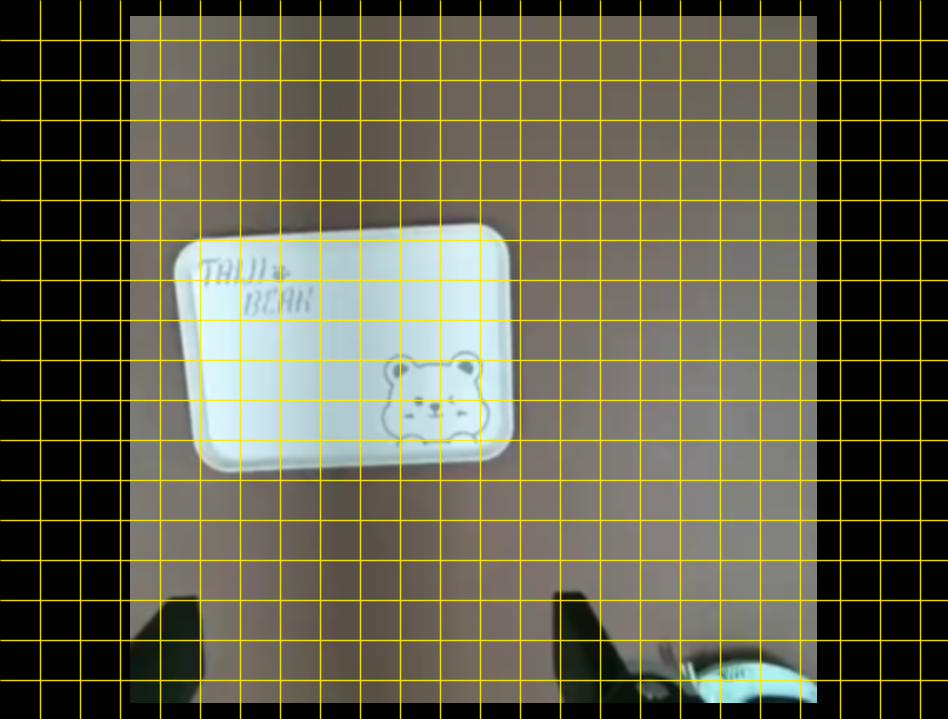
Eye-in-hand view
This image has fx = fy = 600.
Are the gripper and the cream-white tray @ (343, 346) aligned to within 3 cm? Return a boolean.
False
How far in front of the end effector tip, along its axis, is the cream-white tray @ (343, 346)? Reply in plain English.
41.5 cm forward.
